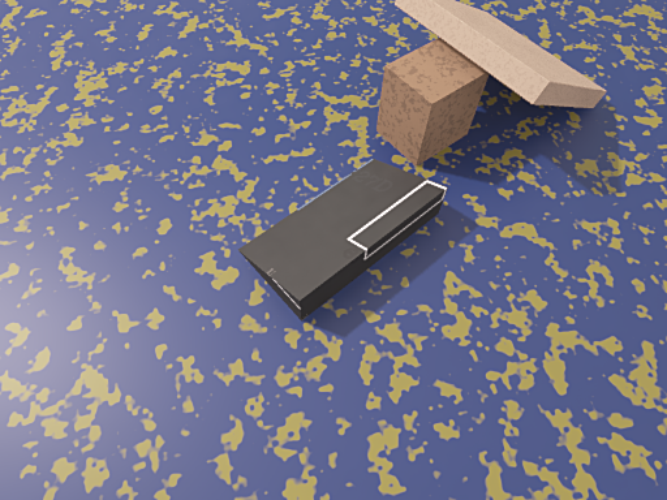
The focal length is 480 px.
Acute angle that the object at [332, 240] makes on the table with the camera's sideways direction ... 41°
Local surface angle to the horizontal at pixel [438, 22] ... 60°
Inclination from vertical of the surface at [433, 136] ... 0°
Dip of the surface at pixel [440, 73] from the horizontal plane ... 0°
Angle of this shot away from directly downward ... 31°
